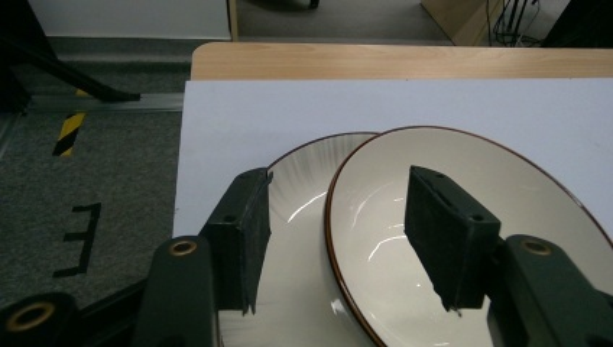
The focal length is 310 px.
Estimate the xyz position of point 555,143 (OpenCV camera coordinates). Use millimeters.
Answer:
(218, -26, 272)

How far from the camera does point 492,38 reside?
153.8 centimetres

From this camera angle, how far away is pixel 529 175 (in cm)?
14.4

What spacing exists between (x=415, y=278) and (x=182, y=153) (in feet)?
0.553

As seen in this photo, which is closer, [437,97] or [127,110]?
[437,97]

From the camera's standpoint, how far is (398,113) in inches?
10.62

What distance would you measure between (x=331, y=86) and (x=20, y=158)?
3.621 feet

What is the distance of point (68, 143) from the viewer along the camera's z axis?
3.246ft

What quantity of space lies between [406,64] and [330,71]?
0.095 m

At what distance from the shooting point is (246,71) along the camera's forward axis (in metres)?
0.314

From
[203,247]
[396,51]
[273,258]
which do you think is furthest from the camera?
[396,51]

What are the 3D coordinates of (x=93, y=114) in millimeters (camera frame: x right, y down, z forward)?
(-734, -202, 1070)

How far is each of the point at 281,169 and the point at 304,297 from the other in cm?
7.0

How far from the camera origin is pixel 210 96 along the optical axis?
0.253 m

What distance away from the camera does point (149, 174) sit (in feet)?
3.139

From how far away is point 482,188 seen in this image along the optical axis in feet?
0.519

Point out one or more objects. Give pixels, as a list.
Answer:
- bowl (385, 213)

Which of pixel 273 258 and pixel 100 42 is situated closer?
pixel 273 258
